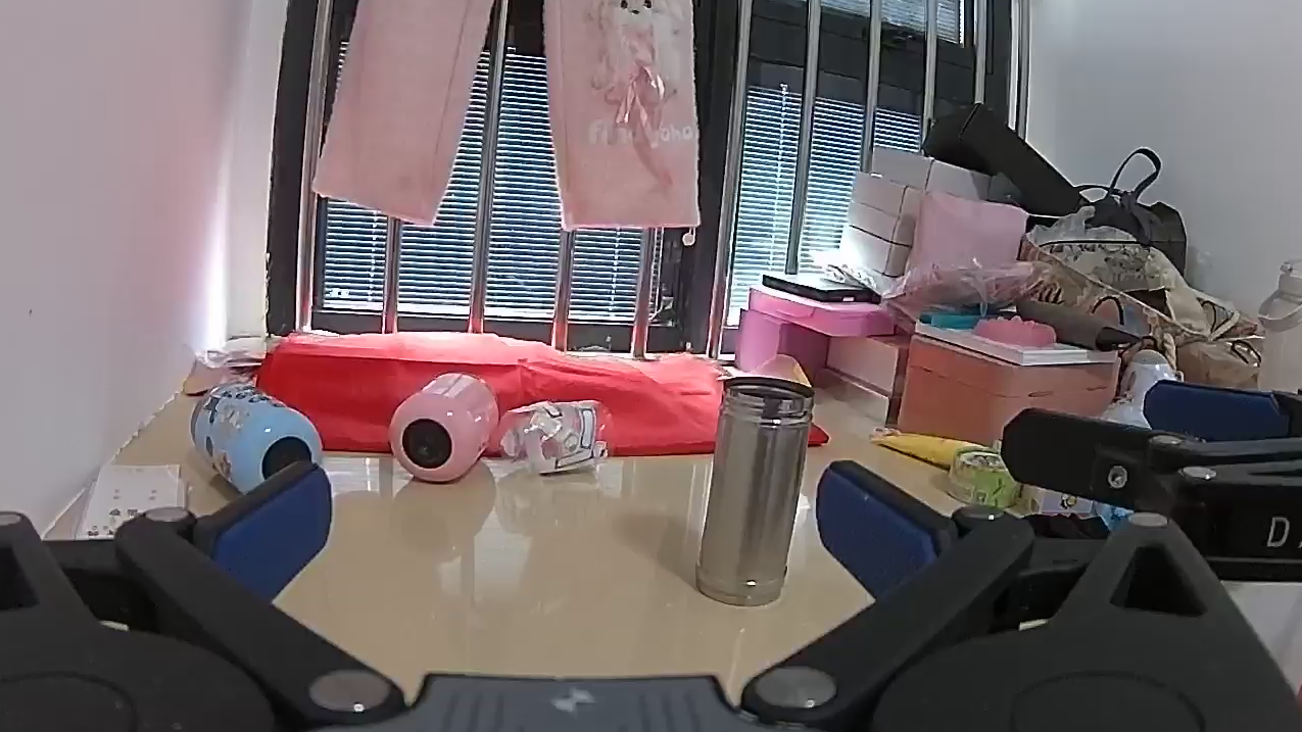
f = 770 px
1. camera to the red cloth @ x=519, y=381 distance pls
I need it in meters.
0.915 m.
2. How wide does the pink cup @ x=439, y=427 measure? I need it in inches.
3.3 in.
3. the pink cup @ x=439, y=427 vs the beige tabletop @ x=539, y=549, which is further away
The pink cup.
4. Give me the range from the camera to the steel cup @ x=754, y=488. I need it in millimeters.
482 mm.
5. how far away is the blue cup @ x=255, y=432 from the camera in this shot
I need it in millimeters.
553 mm.
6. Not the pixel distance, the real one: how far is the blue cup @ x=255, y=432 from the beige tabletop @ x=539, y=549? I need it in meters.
0.238 m.
